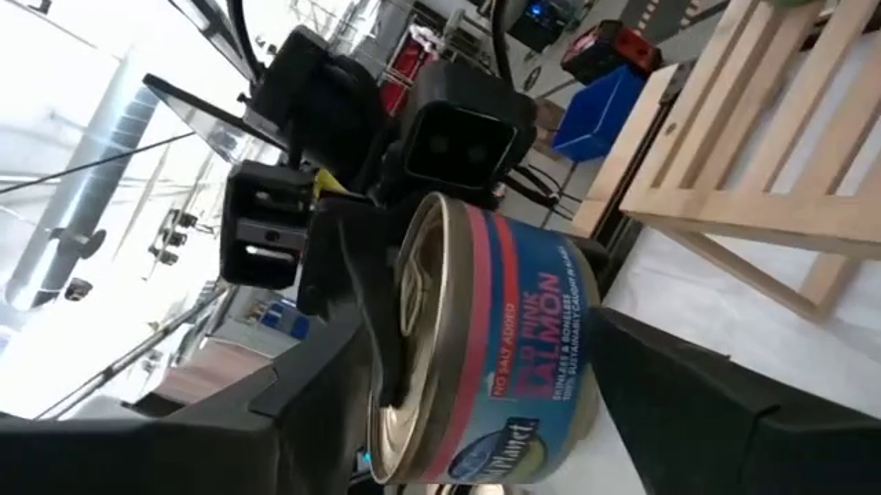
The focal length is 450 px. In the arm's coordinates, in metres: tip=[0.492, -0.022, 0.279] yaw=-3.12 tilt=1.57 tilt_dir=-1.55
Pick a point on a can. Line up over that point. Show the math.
Can: pixel (490, 418)
Where the gripper would land: (490, 326)
Offset right in the image: about -0.022 m
Offset up in the image: about -0.004 m
Image right, in the arm's axes = (cos(yaw), sin(yaw)) = (cos(-3.12), sin(-3.12)) = (-1.000, -0.022)
Image up, in the arm's axes = (-sin(yaw), cos(yaw)) = (0.022, -1.000)
Move = offset right * image right + offset up * image up = -0.022 * (-1.000, -0.022) + (-0.004) * (0.022, -1.000) = (0.022, 0.004) m
Goal = tip + move = (0.492, -0.022) + (0.022, 0.004) = (0.514, -0.018) m
Distance to move = sqrt(0.022^2 + 0.004^2) = 0.022 m
Lined up to begin with (within 0.02 m)? 0.022 >= 0.02, so no
